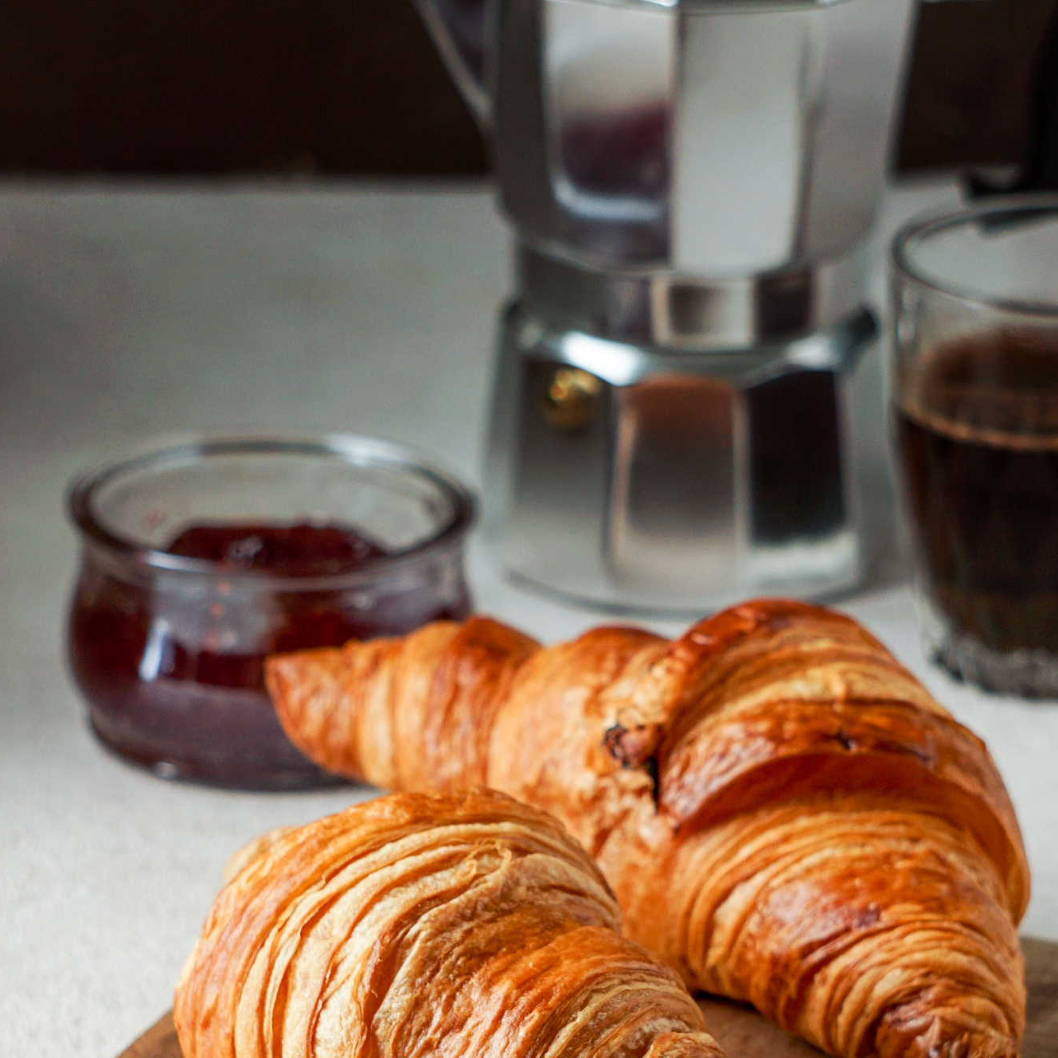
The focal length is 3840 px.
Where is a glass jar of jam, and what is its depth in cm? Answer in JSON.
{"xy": [247, 588], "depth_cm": 70.6}
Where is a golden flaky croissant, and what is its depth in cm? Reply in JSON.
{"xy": [732, 808], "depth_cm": 61.6}
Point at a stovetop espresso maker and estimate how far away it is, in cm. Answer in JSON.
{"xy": [712, 187], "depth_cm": 75.0}
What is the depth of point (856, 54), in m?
0.750
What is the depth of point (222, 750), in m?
0.722
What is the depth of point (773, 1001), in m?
0.606
